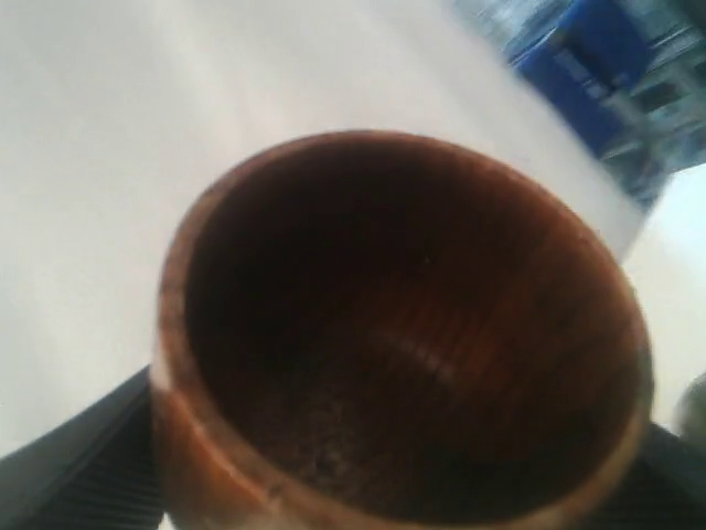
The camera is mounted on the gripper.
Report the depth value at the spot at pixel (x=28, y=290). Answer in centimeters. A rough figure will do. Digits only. 43
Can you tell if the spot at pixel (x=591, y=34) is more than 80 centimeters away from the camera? Yep
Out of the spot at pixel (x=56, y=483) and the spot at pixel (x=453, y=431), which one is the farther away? spot at pixel (x=453, y=431)
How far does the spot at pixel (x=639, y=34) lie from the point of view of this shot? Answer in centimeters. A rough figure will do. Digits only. 155
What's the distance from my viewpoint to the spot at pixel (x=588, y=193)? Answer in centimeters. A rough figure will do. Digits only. 64
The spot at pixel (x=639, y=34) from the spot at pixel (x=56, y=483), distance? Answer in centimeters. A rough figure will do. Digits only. 182
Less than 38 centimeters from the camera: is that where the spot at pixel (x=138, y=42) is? Nope
